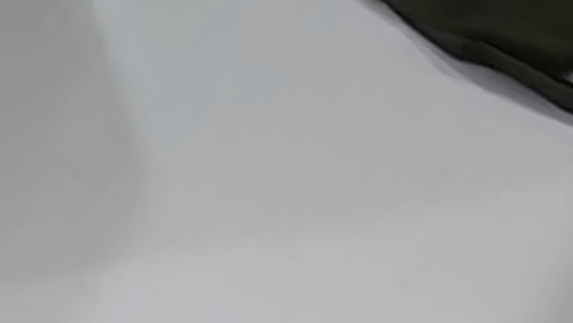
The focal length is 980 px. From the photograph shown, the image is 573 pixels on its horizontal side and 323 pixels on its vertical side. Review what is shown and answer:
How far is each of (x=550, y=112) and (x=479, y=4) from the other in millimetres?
118

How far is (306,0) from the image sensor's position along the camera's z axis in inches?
35.64

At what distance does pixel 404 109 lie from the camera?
0.867 metres

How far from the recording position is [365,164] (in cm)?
86.6

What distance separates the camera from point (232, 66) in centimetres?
89.2

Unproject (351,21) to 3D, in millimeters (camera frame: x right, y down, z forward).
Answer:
(59, -128, 893)

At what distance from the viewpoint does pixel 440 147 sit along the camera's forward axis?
857mm

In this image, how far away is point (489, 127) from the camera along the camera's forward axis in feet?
2.783

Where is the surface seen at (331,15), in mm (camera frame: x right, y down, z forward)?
(41, -133, 895)

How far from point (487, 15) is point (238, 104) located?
23.5 cm

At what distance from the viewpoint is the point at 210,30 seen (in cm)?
90.3

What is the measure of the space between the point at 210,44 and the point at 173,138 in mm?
98

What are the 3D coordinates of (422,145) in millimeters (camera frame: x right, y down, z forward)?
(119, -14, 859)

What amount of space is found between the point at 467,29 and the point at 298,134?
176mm

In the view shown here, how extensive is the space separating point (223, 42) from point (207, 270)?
218 mm

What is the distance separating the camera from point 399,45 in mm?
879

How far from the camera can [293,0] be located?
2.978 feet

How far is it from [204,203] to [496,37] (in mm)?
294
